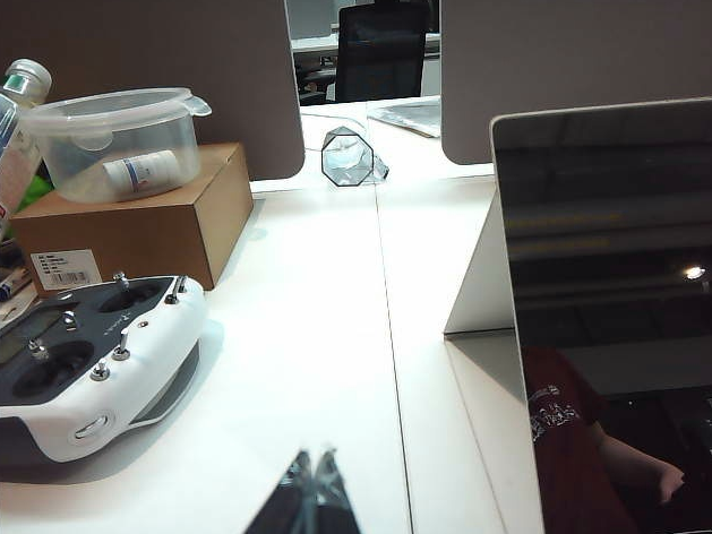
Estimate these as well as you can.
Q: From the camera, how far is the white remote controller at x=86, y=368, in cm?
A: 32.0
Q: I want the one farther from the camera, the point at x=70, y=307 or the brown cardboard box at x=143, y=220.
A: brown cardboard box at x=143, y=220
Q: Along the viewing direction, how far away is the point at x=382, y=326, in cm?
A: 43.4
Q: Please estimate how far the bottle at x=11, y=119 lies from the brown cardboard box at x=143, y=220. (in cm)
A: 17.5
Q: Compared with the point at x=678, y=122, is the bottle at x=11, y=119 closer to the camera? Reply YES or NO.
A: NO
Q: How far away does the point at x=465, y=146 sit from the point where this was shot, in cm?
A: 73.5
